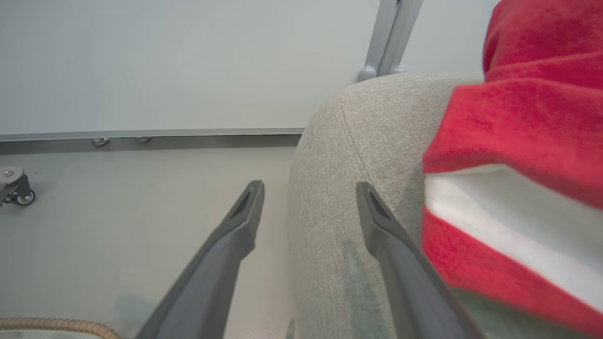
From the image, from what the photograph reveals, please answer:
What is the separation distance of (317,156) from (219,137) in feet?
1.704

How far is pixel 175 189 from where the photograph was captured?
519 millimetres

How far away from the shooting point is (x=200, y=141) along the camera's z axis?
633 mm

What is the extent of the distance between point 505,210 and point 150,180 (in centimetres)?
62.2

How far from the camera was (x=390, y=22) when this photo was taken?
42.3 centimetres

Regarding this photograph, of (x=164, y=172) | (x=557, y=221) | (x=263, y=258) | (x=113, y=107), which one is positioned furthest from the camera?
(x=164, y=172)

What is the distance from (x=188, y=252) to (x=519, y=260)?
0.467 meters

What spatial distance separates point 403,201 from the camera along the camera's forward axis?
0.128 m

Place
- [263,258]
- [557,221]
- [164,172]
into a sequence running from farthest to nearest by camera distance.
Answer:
[164,172]
[263,258]
[557,221]

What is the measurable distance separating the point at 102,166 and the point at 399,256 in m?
0.707

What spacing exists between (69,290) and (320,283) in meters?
0.472

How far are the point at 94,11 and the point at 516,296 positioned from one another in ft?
1.891

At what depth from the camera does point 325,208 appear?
0.168 m

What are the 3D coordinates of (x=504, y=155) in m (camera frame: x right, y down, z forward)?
(0.062, -0.004, 0.068)

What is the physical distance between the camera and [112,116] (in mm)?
496

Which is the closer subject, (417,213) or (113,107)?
(417,213)

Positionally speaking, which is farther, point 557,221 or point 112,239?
point 112,239

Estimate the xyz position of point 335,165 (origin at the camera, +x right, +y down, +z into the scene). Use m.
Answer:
(0.026, -0.002, 0.175)

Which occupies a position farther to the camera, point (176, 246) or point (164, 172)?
point (164, 172)

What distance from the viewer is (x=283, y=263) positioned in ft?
1.387

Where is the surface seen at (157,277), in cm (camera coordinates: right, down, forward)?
(-24.7, 18.8, 39.0)

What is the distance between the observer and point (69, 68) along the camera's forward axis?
16.17 inches

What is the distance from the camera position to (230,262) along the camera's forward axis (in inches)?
2.84
